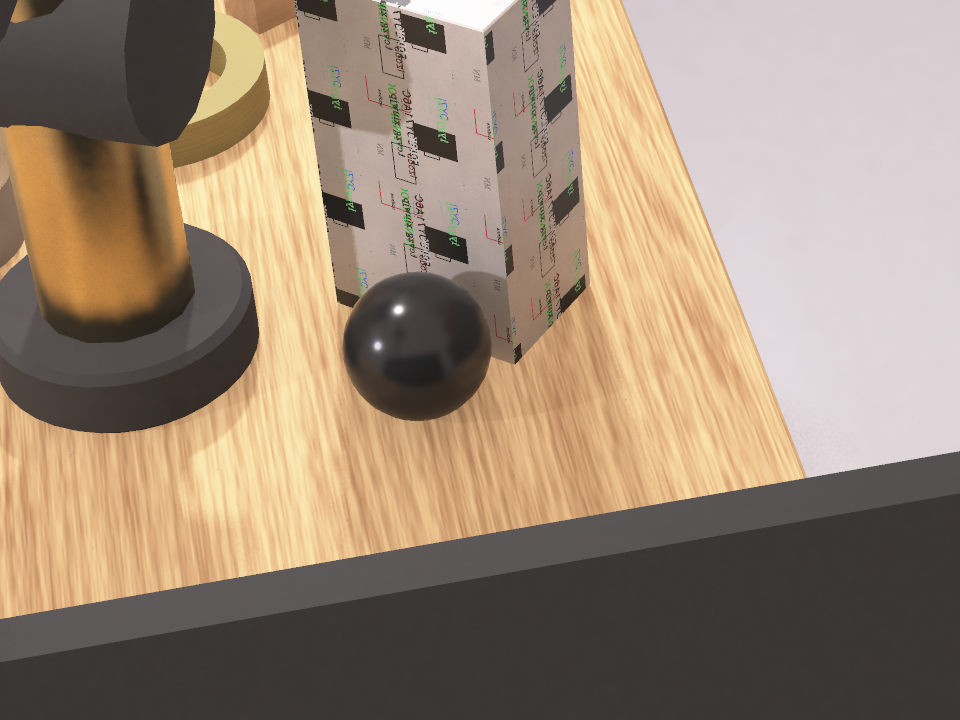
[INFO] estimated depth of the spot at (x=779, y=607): 0.97 meters
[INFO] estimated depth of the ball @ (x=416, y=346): 1.25 meters
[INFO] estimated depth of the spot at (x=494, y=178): 1.25 meters
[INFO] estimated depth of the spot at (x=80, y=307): 1.29 meters
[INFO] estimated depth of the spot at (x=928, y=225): 2.68 meters
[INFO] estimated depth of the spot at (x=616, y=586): 0.95 meters
